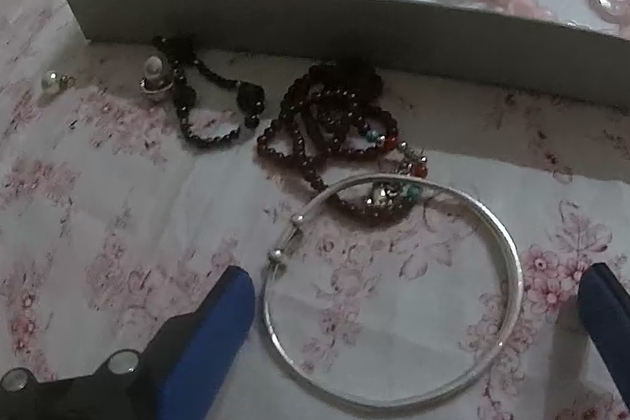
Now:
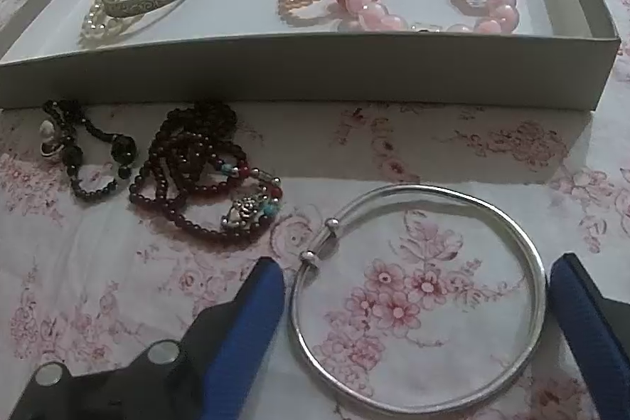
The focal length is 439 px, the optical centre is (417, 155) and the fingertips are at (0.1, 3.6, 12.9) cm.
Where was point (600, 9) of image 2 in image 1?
out of view
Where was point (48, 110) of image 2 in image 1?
[157, 46]
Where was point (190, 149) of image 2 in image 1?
[338, 108]
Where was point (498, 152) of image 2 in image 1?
out of view
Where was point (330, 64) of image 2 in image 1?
[483, 45]
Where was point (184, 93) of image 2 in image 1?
[319, 50]
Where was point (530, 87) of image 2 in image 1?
out of view
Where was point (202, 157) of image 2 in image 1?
[351, 118]
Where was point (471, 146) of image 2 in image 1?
[617, 147]
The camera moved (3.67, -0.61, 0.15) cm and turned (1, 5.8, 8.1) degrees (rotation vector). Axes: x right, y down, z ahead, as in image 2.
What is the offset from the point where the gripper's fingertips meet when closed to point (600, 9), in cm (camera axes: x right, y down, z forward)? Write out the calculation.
Match in image 1: out of view, so can't triangulate
Depth by eye: about 14.8 cm
Right of the camera: about 6.9 cm
Down from the camera: about -5.5 cm
Offset = (right, down, depth) - fingertips = (6.9, -5.5, 14.8) - (0.1, 3.6, 12.9) = (6.8, -9.1, 1.9) cm
If I closed now, would that point be between the fingertips? no
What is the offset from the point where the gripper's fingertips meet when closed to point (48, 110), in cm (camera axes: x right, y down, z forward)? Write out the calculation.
Match in image 1: (157, 46)
Lens distortion: too large to triangulate
Depth by eye: about 14.8 cm
Right of the camera: about -17.1 cm
Down from the camera: about -2.1 cm
Offset = (right, down, depth) - fingertips = (-17.1, -2.1, 14.8) - (0.1, 3.6, 12.9) = (-17.2, -5.7, 1.9) cm
If I closed now, would that point be between the fingertips? no
